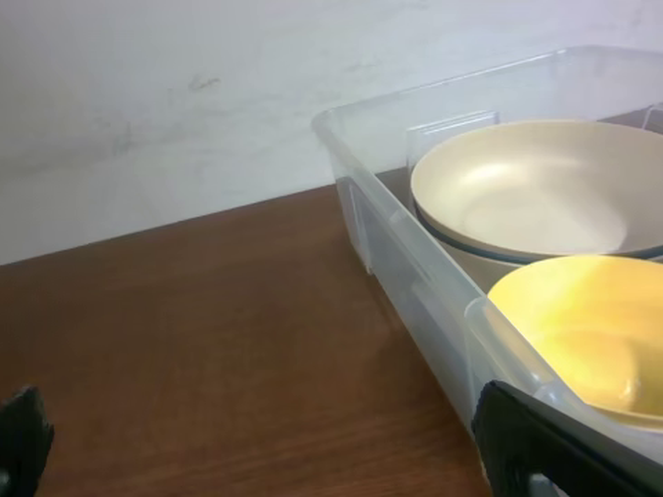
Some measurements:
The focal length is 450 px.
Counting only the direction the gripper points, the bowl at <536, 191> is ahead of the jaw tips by 32 centimeters.
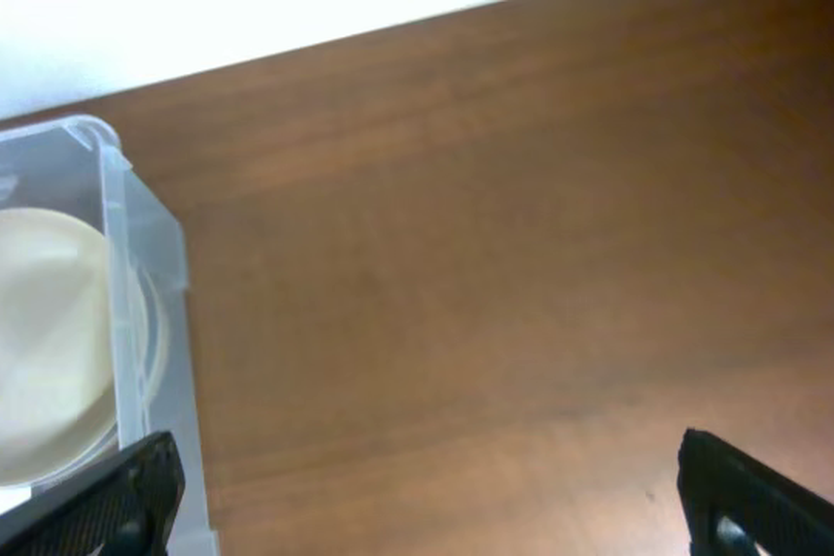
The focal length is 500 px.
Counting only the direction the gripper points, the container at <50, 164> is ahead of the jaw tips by 29 centimeters.
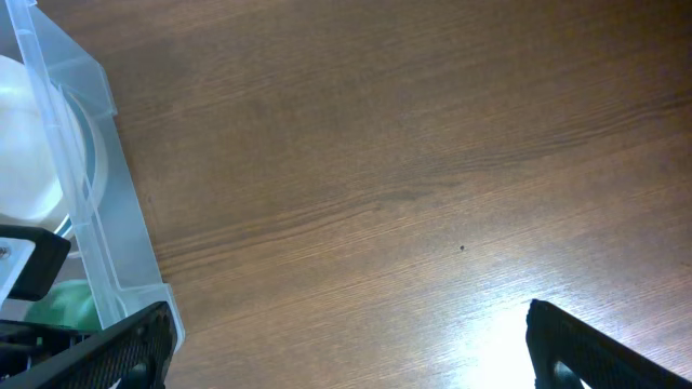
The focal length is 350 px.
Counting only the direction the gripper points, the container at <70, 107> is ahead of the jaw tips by 25 centimeters.
